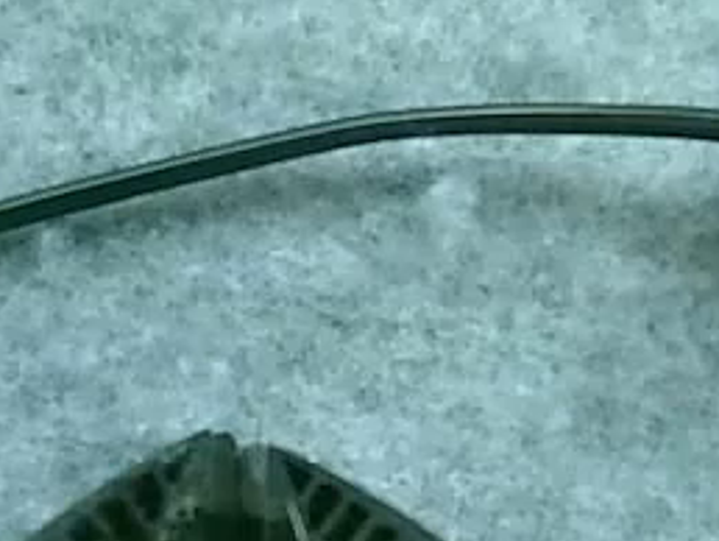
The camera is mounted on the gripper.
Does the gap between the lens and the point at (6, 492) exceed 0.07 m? Yes.
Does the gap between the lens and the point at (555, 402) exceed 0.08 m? Yes.
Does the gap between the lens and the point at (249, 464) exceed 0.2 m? No.
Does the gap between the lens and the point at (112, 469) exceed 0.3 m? No.
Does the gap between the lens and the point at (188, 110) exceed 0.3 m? No.
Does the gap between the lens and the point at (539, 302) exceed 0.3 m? No.
